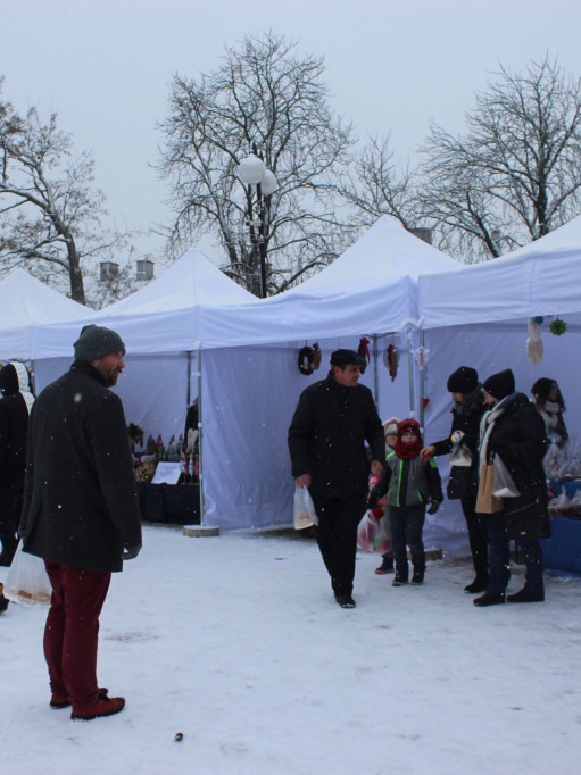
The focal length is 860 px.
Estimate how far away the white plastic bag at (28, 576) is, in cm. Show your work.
Endpoints: (19, 547), (19, 603)
True size: about 25.6 cm
Size in pixels = 603 - 547 = 56 px
Depth = focal length * true size / size in pixels = 860 * 25.6 / 56 = 393.1 cm
